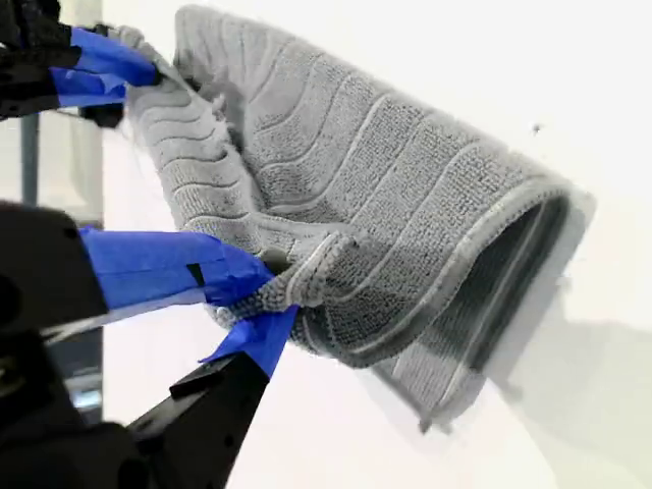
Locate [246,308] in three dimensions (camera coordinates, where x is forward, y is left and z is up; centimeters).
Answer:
(11.9, 2.2, -1.7)

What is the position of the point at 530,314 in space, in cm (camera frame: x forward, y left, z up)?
(15.8, -6.9, -2.4)

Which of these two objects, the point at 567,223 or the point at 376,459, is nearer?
the point at 567,223

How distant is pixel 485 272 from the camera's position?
0.527ft

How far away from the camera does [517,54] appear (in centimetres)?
15.7

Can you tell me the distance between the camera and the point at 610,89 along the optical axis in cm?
13.5

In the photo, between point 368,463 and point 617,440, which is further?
point 368,463

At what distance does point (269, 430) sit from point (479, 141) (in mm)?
250

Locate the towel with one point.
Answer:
(387, 183)

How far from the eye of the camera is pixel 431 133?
168 mm

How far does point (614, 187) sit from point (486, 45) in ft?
0.23

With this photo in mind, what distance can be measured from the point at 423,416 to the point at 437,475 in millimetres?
25

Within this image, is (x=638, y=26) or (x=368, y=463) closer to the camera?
(x=638, y=26)

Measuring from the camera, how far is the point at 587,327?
0.474 feet

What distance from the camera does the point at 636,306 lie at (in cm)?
13.3

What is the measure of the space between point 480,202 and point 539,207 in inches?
0.74

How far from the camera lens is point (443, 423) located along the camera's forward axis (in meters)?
0.19

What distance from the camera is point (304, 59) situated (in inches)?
9.04
